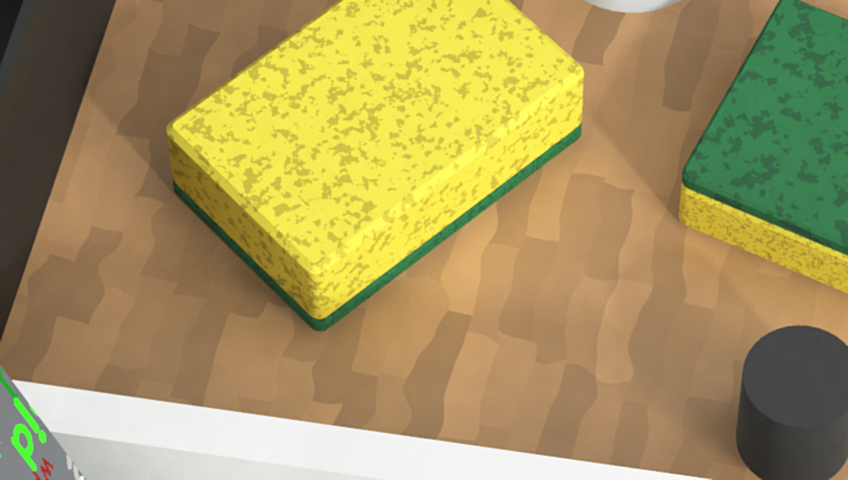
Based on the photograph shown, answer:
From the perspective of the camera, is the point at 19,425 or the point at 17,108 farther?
the point at 17,108

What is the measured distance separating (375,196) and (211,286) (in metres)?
0.059

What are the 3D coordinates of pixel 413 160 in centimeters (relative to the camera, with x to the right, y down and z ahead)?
(-0.3, -2.2, 108.4)

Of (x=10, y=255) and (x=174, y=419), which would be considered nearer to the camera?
(x=174, y=419)

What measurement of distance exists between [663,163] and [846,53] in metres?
0.061

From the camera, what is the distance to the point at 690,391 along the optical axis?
108.3cm

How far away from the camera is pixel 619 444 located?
1074 millimetres

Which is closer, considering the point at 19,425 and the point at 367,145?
the point at 19,425

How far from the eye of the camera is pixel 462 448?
3.244 feet

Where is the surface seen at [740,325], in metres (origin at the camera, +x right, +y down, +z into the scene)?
(0.089, 0.024, 1.094)

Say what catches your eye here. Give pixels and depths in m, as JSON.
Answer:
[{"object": "cylinder", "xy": [794, 405], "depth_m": 1.040}]

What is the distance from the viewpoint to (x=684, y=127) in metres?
1.129

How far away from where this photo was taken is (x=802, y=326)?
1.053 meters

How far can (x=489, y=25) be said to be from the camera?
43.63 inches

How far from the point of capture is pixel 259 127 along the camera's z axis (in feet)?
3.579

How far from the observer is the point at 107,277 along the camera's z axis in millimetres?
1105

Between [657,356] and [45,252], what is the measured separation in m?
0.177
